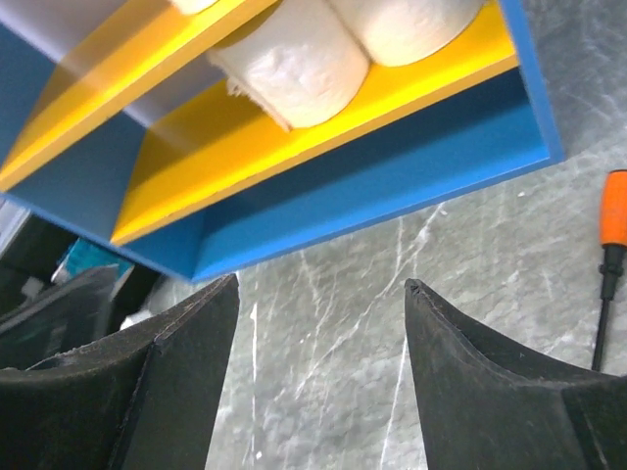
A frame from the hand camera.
If a tool sweeps the plain white roll at (x=291, y=59) leftward in the camera image, does the plain white roll at (x=291, y=59) get closer to the screwdriver at (x=622, y=185)? Answer: no
Going straight to the screwdriver at (x=622, y=185) from the plain white roll at (x=291, y=59), does the wrist move toward the image's right or left side? Answer: right
Turn the image a quarter turn anticlockwise: which of the screwdriver at (x=622, y=185) or the plain white roll at (x=291, y=59) is then nearer the right-hand edge? Answer: the screwdriver
